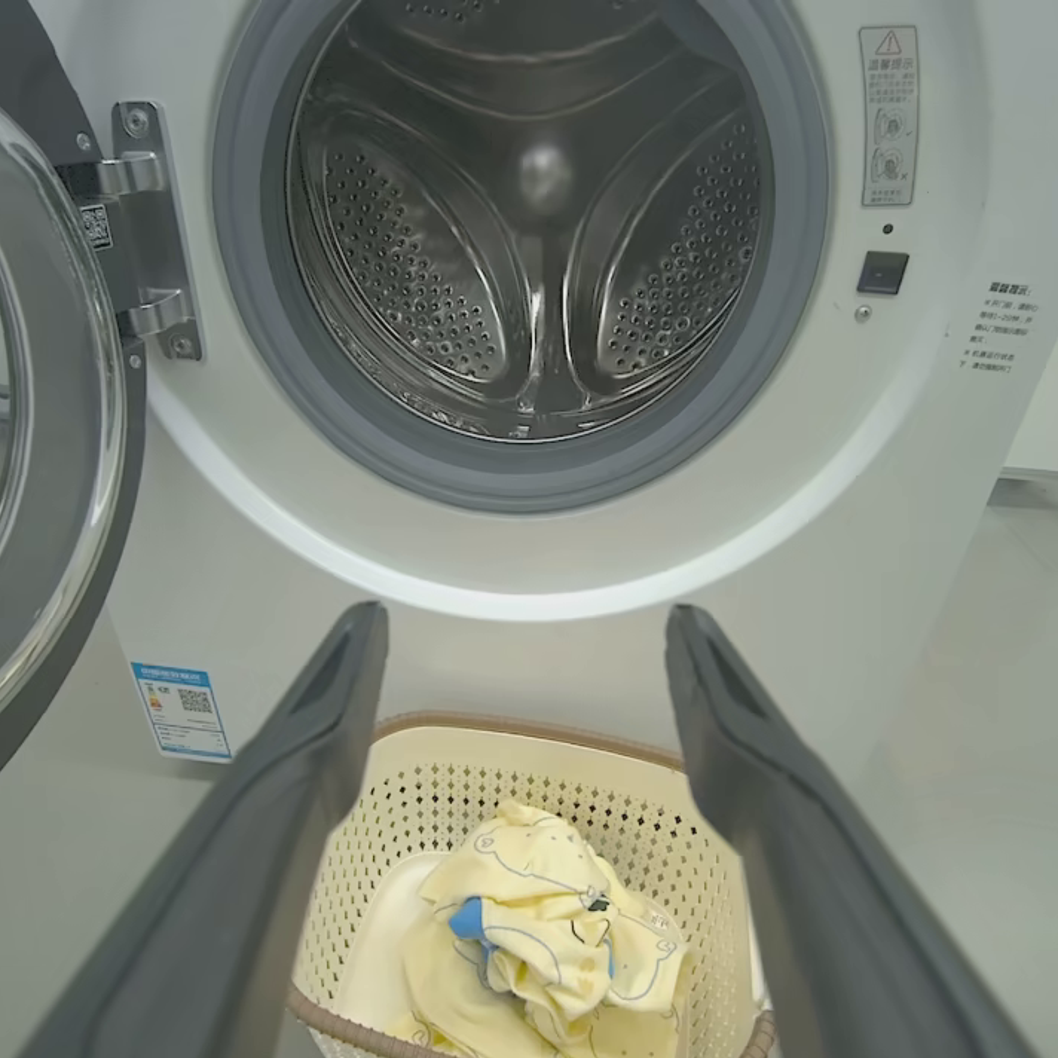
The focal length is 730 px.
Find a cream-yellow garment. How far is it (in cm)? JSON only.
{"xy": [546, 953], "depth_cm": 39.7}
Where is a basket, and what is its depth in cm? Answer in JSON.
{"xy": [459, 763], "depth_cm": 54.7}
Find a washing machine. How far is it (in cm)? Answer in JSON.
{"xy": [229, 317], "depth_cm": 42.8}
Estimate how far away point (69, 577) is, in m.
0.277
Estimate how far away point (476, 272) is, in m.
0.704
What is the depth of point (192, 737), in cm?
61.1
